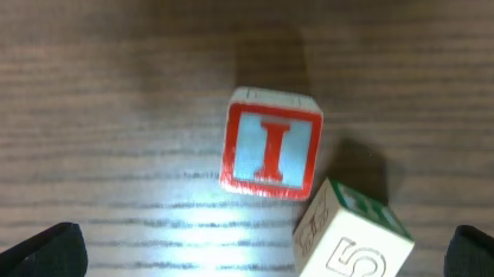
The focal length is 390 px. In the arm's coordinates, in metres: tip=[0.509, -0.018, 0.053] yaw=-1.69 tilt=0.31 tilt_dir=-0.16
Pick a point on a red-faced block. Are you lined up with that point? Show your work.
Red-faced block: pixel (274, 130)
Spot straight below the gripper: (258, 197)
Gap right in the picture ~ 0.004 m
Gap up in the picture ~ 0.022 m
Picture right, in the arm's axes = (cos(yaw), sin(yaw)) = (cos(-1.69), sin(-1.69)) = (-0.119, -0.993)
Picture up, in the arm's axes = (-sin(yaw), cos(yaw)) = (0.993, -0.119)
Move = gap right * picture right + gap up * picture up = 0.004 * (-0.119, -0.993) + 0.022 * (0.993, -0.119) = (0.021, -0.007) m
Target = tip + move = (0.509, -0.018) + (0.021, -0.007) = (0.530, -0.025) m
Distance to move = sqrt(0.021**2 + (-0.007)**2) = 0.022 m
Lined up (within 0.02 m)? 0.022 >= 0.02, so no
